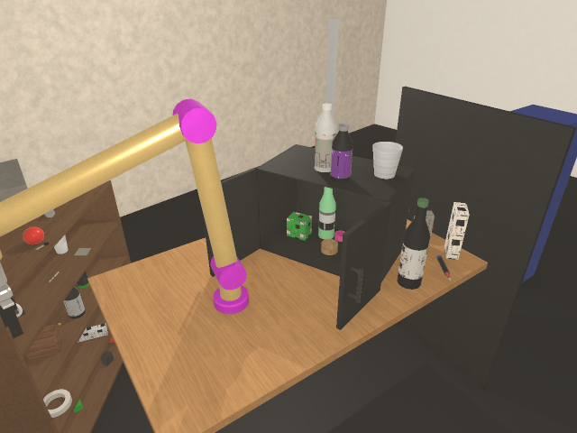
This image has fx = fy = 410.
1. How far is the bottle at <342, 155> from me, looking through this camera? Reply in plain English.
Somewhere near 1.22 meters.
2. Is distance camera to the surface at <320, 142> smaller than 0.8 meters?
no
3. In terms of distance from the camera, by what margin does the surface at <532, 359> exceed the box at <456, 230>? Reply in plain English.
The gap is 0.79 meters.
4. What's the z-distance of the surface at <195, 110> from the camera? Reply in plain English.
0.91 meters.
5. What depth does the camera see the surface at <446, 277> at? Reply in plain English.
It's about 1.37 meters away.
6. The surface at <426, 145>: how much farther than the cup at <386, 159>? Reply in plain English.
About 0.64 meters.
